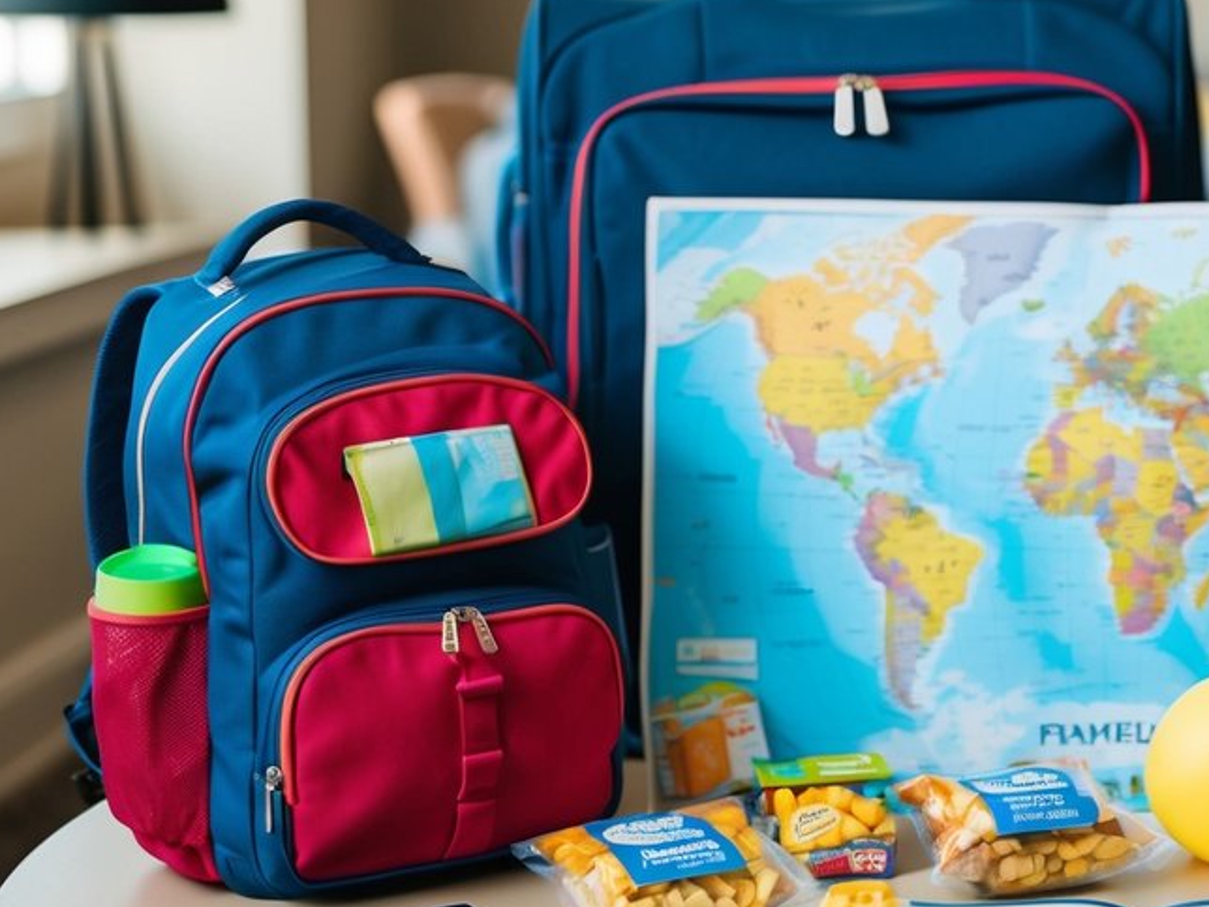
Is the blue and pink backpack at pixel (x=306, y=590) small enough across to fit a 0.1 m opening? Yes or no?
Answer:
No
how far away is the blue and pink backpack at pixel (x=306, y=590) from the camera in this shot
Answer:
About 1.89 m
